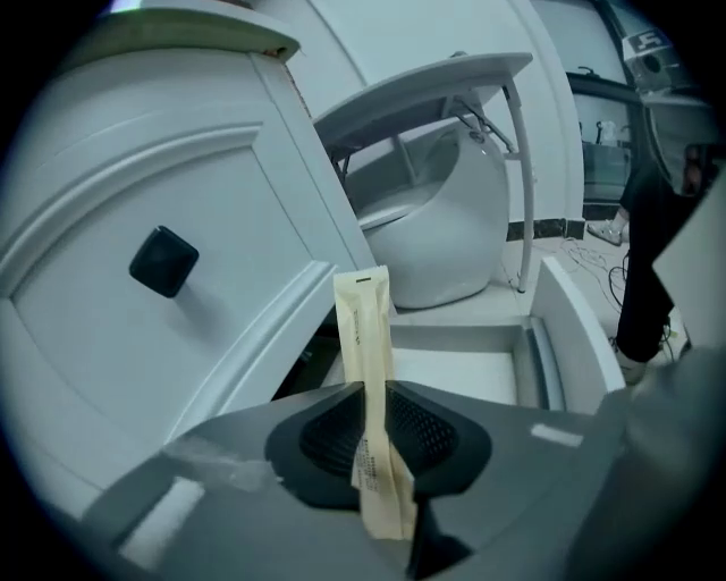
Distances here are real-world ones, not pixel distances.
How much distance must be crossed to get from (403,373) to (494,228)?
0.557m

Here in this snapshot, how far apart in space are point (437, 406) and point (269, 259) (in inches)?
5.71

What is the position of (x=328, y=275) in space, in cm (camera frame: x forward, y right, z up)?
(17.6, -3.9, 1.9)

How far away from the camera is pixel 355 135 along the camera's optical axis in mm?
433

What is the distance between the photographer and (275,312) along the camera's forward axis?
4.82 inches

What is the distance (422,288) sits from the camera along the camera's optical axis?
61.6 centimetres

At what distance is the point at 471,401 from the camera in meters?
0.067

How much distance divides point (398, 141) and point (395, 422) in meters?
1.114

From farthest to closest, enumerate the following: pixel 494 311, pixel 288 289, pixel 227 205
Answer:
pixel 494 311
pixel 288 289
pixel 227 205

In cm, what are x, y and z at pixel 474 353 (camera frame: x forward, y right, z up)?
(20.4, 14.8, -8.3)

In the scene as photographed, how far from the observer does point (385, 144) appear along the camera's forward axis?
766 mm

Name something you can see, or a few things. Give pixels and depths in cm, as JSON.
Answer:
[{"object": "long cream paper packet", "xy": [364, 322], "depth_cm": 11.0}]

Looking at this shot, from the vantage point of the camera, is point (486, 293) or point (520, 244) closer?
point (486, 293)

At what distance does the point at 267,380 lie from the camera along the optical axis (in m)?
0.104

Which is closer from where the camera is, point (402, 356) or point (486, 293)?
point (402, 356)

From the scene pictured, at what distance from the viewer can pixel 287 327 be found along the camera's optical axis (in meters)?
0.126

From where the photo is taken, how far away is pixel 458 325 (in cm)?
19.7

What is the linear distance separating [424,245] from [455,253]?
0.110 meters
